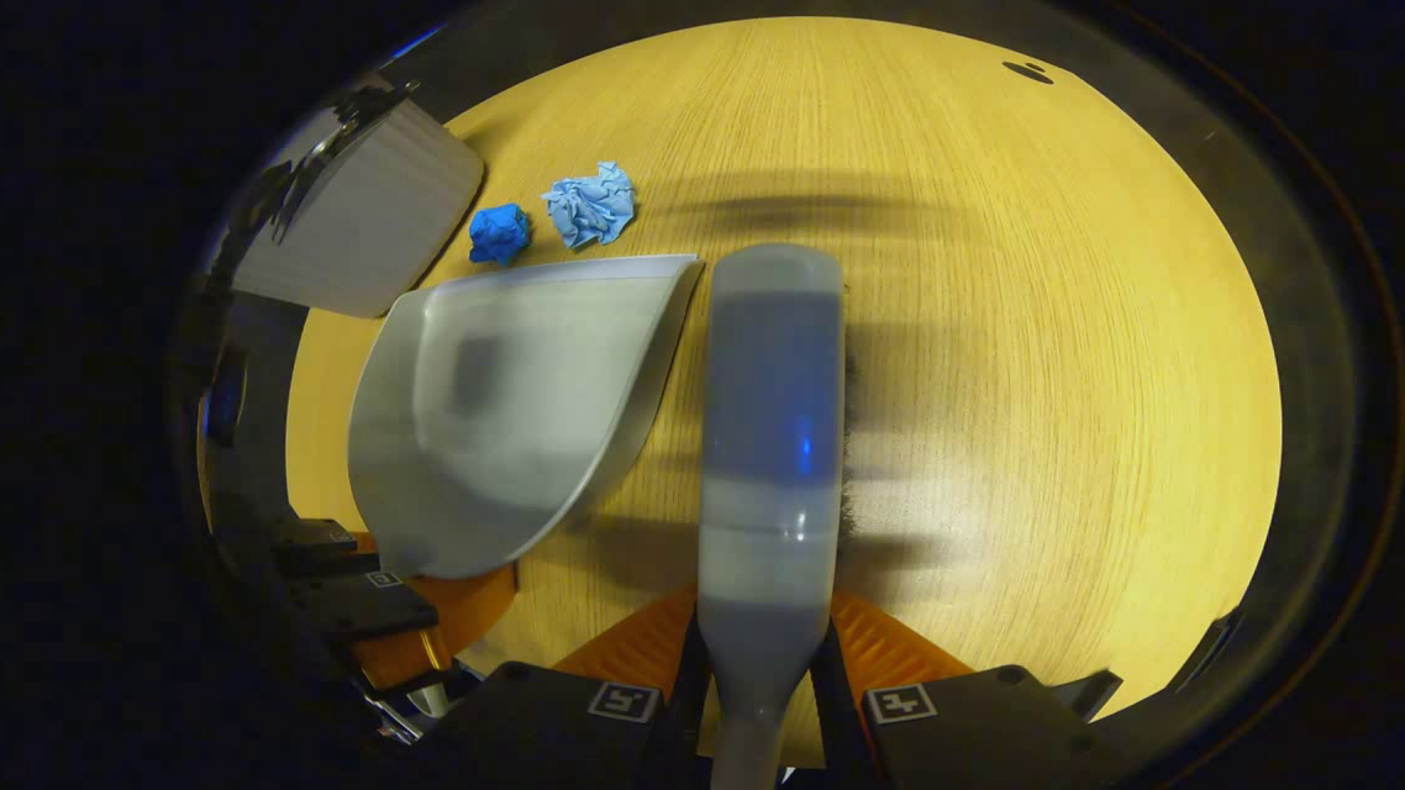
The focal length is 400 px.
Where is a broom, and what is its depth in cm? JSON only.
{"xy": [771, 440], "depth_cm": 9.6}
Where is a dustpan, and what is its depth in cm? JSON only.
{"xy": [508, 403], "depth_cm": 16.1}
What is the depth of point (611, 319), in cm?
15.5
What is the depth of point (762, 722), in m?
0.097
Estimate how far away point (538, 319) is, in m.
0.160
